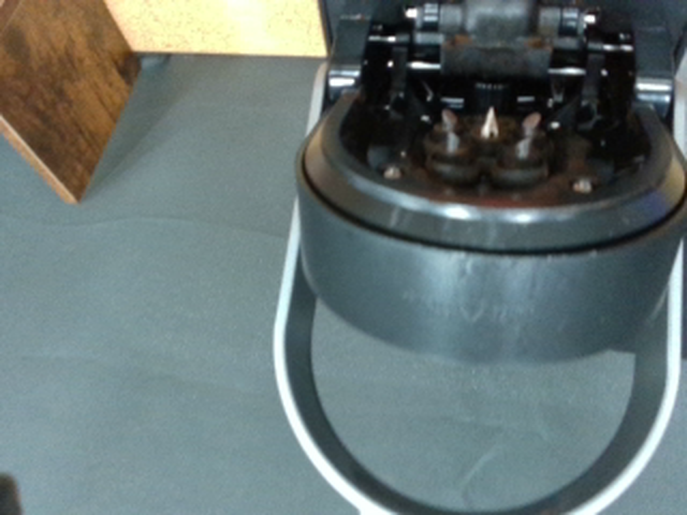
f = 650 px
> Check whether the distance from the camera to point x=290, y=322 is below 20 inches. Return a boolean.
True
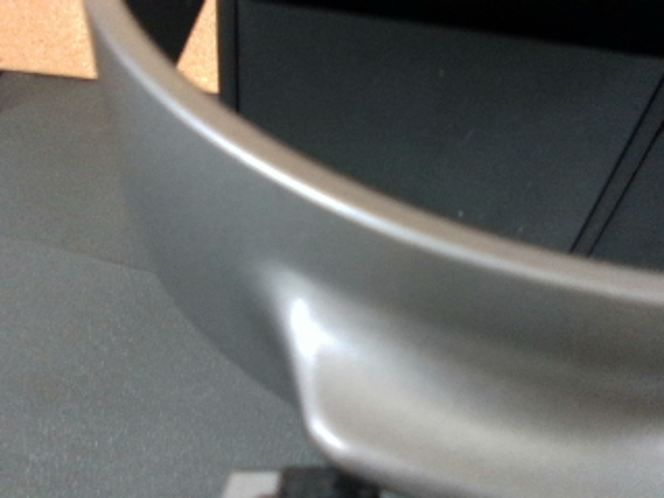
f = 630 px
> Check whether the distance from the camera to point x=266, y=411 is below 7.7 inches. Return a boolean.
False
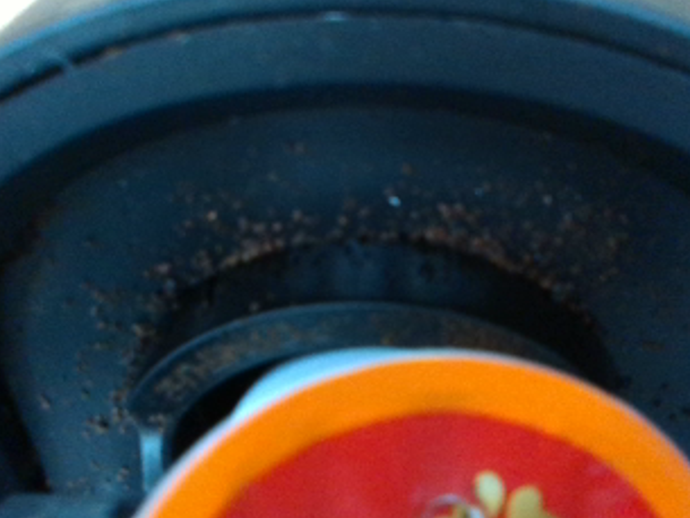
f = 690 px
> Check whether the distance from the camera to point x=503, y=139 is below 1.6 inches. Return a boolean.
False
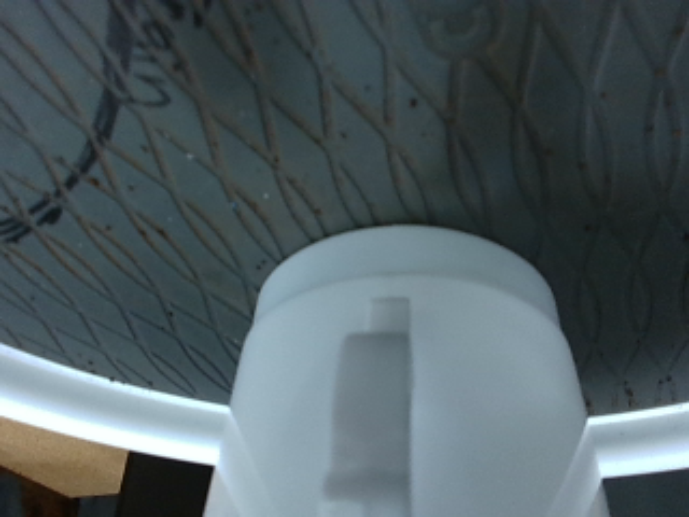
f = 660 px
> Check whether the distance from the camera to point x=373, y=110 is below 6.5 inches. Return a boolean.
True
